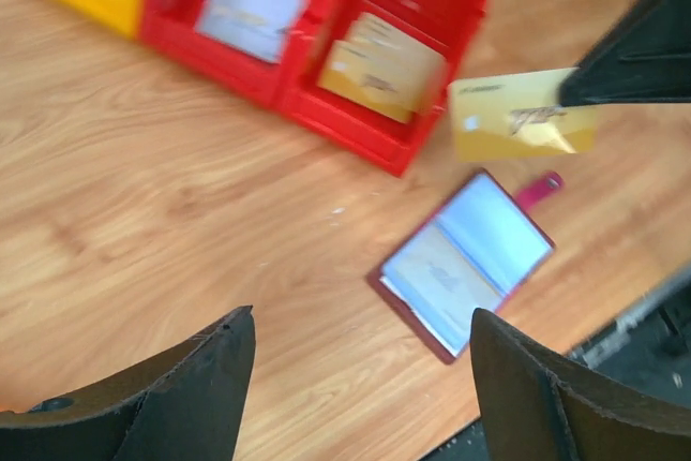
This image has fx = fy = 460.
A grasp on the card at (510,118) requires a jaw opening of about 1.9 inches.
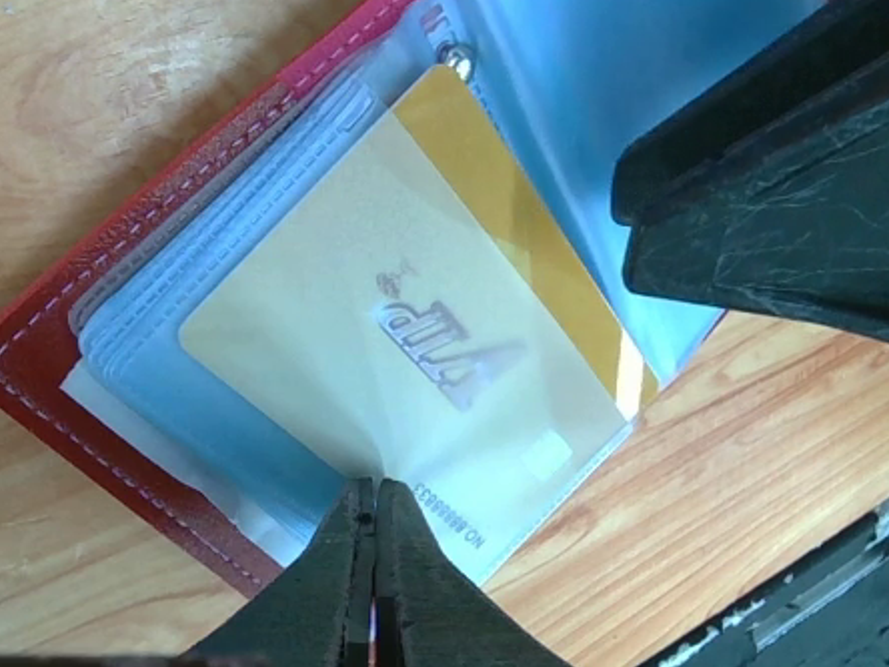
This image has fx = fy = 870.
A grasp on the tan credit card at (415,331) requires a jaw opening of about 2.1 inches.
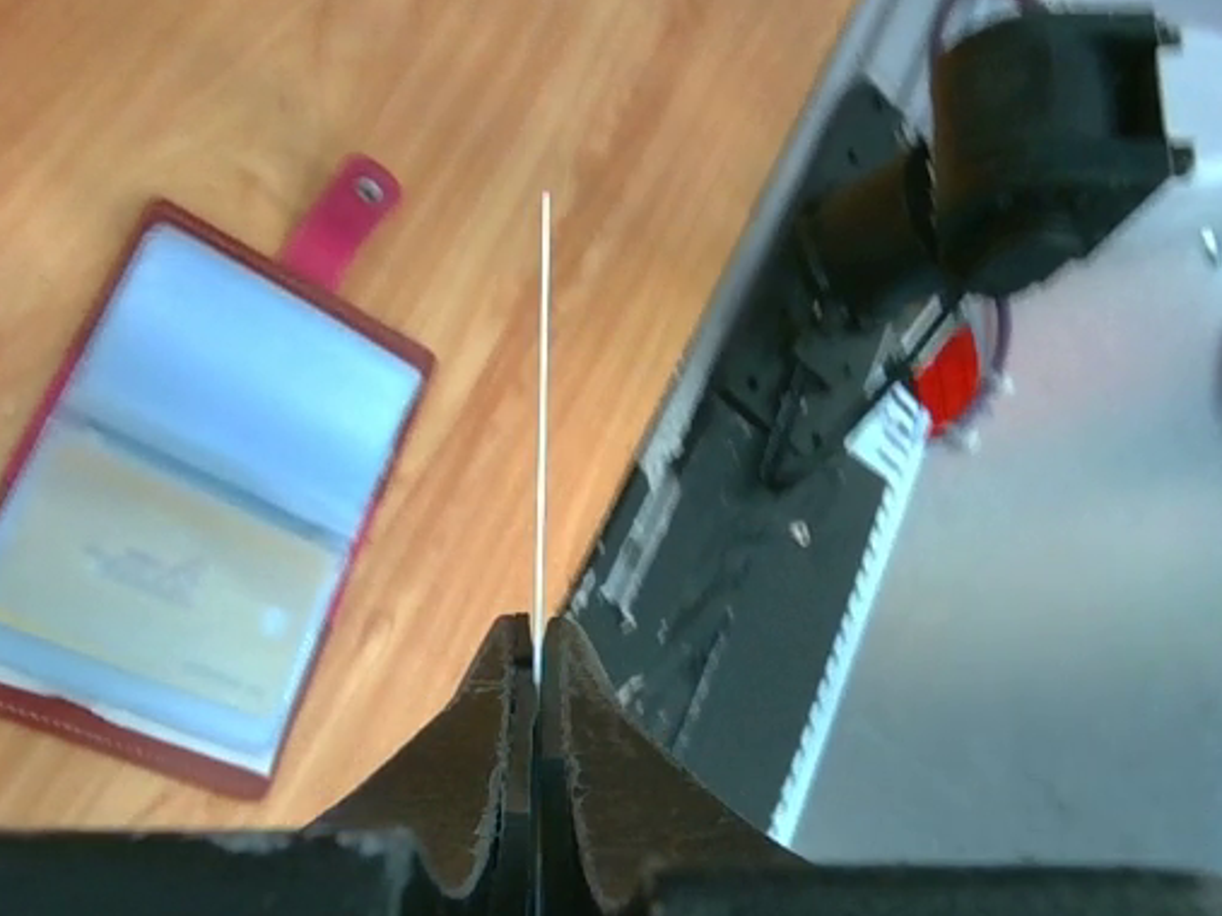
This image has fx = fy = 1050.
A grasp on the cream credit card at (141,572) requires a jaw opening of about 2.2 inches.
